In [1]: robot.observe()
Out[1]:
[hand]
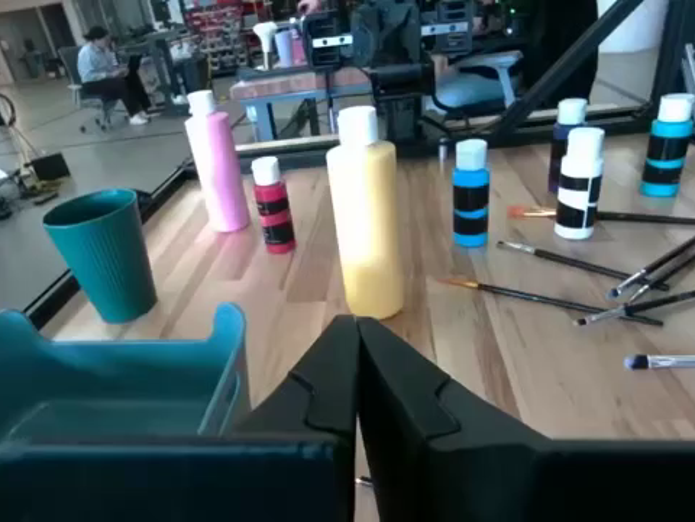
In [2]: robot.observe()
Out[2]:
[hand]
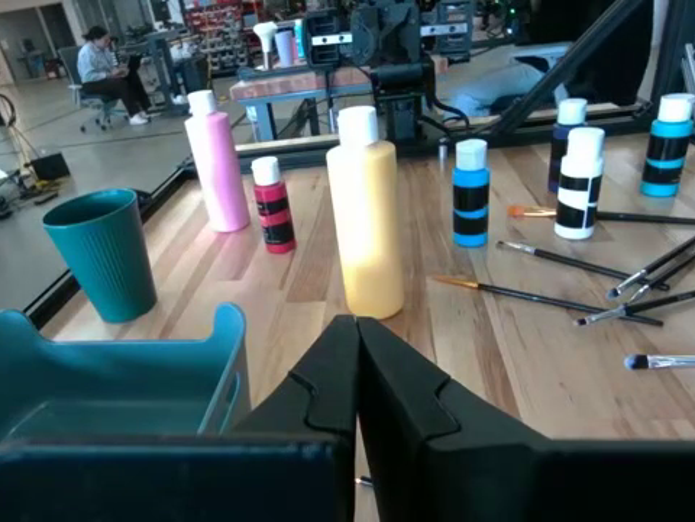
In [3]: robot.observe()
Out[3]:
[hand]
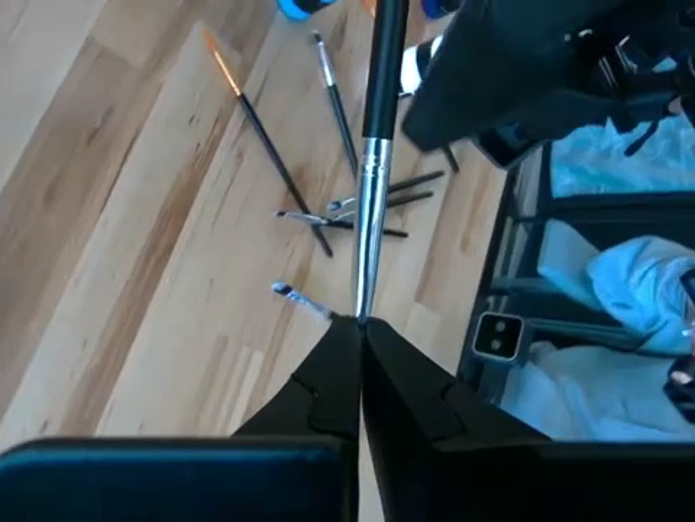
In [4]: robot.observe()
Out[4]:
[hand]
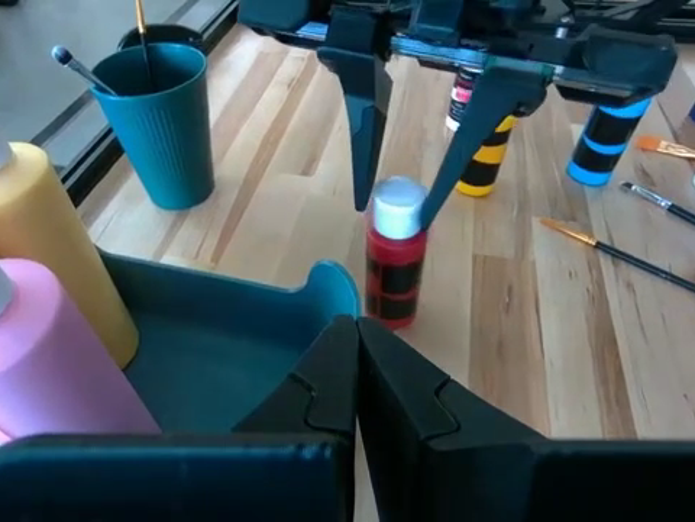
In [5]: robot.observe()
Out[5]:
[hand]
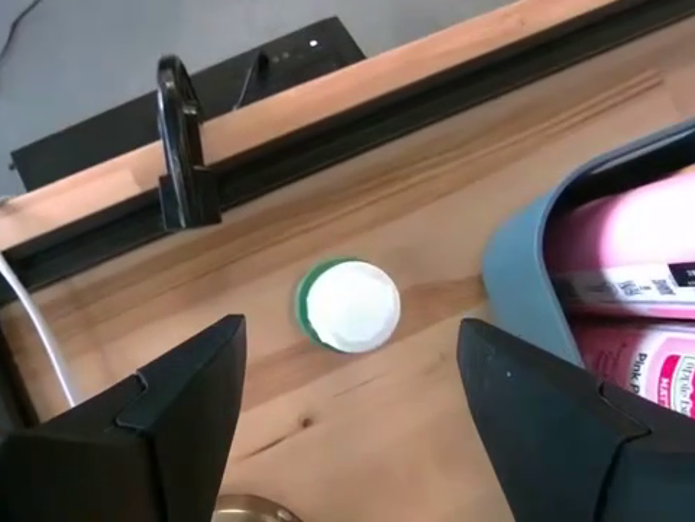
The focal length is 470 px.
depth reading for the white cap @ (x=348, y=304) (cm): 13.5
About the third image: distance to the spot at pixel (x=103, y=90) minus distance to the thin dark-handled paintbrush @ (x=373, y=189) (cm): 13.5
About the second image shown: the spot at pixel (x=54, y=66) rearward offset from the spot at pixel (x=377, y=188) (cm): 437.6
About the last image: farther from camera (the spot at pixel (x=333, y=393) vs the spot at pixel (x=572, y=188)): spot at pixel (x=333, y=393)
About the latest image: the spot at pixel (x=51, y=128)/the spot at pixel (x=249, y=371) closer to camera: spot at pixel (x=249, y=371)
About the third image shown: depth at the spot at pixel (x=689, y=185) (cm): 192.7
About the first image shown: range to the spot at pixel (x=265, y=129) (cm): 178.7
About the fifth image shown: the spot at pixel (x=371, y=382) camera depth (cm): 23.5
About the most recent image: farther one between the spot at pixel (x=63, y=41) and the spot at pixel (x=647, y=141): spot at pixel (x=63, y=41)
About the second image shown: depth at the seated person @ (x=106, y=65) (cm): 466.1
